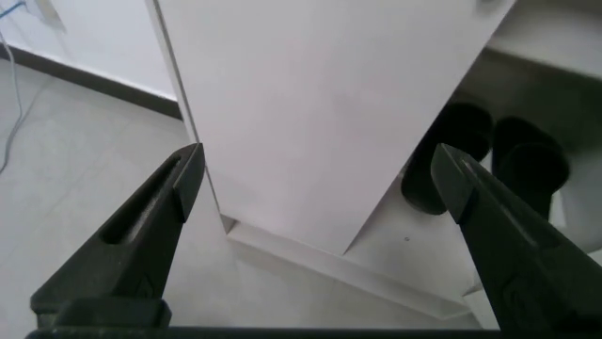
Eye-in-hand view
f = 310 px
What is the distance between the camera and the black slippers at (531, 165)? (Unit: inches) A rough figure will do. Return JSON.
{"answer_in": 17}
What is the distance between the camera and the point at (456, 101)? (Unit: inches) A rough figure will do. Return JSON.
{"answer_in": 22}
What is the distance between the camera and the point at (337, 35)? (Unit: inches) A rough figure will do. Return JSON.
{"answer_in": 10}
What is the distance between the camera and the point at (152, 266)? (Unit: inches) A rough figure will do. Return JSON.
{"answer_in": 3}
